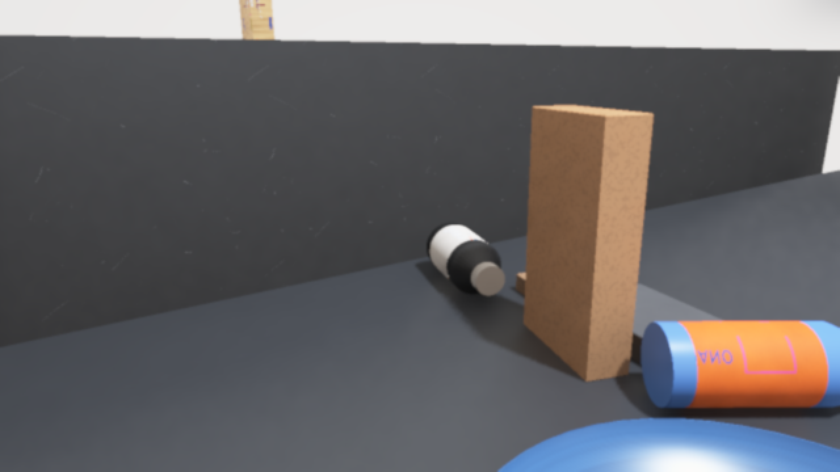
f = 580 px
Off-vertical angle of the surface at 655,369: 0°
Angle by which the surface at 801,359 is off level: 57°
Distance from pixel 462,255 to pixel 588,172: 20.3 cm
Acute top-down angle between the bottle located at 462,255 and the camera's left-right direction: 74°
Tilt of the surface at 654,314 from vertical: 90°
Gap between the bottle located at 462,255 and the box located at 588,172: 4.5 cm
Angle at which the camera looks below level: 16°
